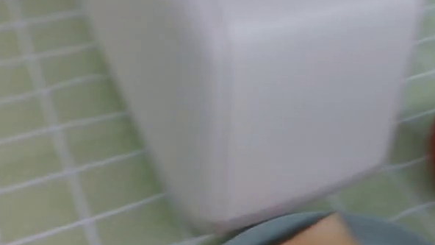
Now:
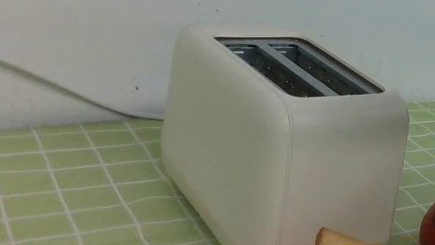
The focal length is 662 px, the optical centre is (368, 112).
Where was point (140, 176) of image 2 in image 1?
[67, 44]
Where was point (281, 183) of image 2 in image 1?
[223, 123]
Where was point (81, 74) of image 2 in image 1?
out of view
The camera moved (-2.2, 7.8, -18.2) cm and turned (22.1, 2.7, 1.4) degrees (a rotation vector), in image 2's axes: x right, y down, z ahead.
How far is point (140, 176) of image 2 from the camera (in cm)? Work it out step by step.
Same point in image 1: (67, 44)
Lens distortion: small
Without the rotation = (67, 44) rotated by (-22.1, -2.7, -1.4) degrees = (17, 315)
Parallax in y = 315 − 176 = 139 px
Pixels from centre = 315 − 112 = 203 px
Depth = (focal length × move down − pixels from centre × move ahead) ÷ parallax = (662 × 7.8 − 203 × (-18.2)) ÷ 139 = (5163.6 − (-3694.6)) ÷ 139 = 8858.2 ÷ 139 = 63.7 cm
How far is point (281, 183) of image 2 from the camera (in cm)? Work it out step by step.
Same point in image 1: (223, 123)
Lens distortion: small
Without the rotation = (223, 123) rotated by (-22.1, -2.7, -1.4) degrees = (179, 400)
Parallax in y = 400 − 183 = 217 px
Pixels from centre = 400 − 112 = 288 px
Depth = (focal length × move down − pixels from centre × move ahead) ÷ parallax = (662 × 7.8 − 288 × (-18.2)) ÷ 217 = (5163.6 − (-5241.6)) ÷ 217 = 10405.2 ÷ 217 = 48.0 cm
